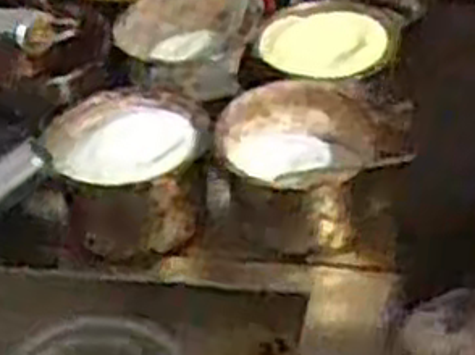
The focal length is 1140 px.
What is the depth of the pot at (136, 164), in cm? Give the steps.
Opposite edges: (125, 87), (125, 261)
Physical span ≈ 14.2 cm
Span in the image = 261 - 87 = 174 px
Distance from the camera = focal length × physical span / span in the image = 1140 × 14.2 / 174 = 93.0 cm
